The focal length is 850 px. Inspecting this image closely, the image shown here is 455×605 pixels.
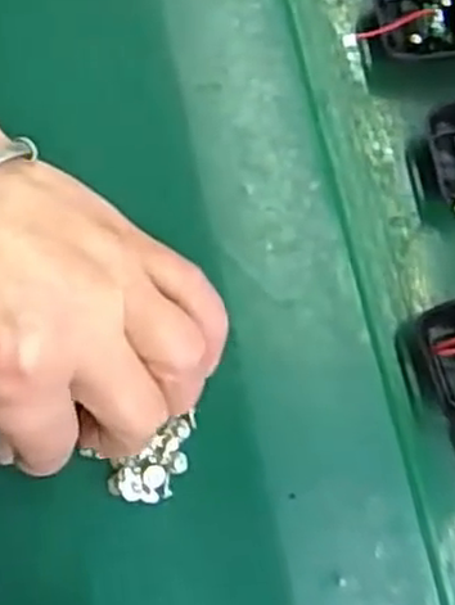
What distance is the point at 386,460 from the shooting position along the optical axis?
318 millimetres

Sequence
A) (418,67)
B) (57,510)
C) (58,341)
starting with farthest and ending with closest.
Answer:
(418,67), (57,510), (58,341)

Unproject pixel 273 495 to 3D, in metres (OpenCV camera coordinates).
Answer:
(0.016, 0.065, 0.311)

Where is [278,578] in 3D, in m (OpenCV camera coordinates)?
(0.017, 0.091, 0.308)

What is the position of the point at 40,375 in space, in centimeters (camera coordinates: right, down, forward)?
(-5.2, 2.0, 24.5)

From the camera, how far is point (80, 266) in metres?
0.253

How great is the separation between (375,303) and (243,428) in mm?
69

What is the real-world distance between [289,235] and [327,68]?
7.4 cm

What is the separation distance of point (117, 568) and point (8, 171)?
0.143 meters

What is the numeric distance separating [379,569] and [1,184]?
0.184 metres

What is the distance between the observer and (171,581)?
31.1 cm

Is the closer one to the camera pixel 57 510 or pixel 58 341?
pixel 58 341

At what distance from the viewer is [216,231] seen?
1.049 ft

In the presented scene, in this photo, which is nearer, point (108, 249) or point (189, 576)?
point (108, 249)

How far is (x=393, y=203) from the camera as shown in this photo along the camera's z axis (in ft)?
1.100

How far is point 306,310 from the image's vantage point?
0.320 meters

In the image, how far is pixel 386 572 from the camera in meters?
0.315

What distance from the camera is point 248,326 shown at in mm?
318

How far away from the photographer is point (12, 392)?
0.805ft

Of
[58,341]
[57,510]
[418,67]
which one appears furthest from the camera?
[418,67]

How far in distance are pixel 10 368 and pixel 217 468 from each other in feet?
0.323

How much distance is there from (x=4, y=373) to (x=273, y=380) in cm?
10.8

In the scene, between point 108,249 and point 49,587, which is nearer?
point 108,249
